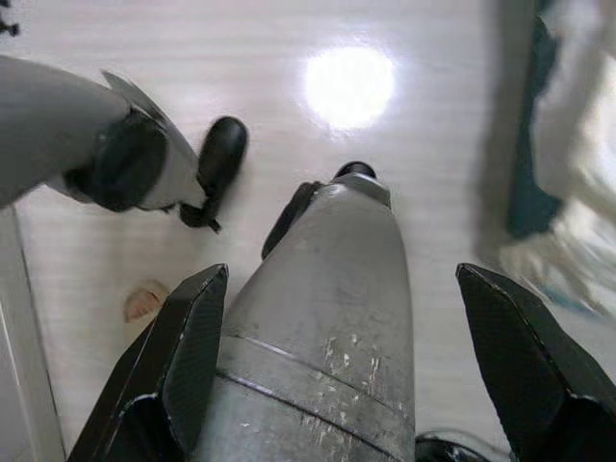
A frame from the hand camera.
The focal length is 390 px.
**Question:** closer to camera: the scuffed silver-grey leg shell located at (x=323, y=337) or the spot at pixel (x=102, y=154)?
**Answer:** Should be the scuffed silver-grey leg shell located at (x=323, y=337).

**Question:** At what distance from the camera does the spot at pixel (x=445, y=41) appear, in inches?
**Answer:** Looks like 22.0 inches.

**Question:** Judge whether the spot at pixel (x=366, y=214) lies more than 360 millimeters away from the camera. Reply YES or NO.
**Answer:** NO

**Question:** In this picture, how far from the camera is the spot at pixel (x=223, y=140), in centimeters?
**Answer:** It's roughly 57.3 centimeters from the lens.

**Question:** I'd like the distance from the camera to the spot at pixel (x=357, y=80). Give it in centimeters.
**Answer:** About 59.0 centimeters from the camera.

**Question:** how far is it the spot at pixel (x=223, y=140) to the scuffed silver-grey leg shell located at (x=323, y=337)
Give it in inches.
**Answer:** Approximately 19.3 inches.

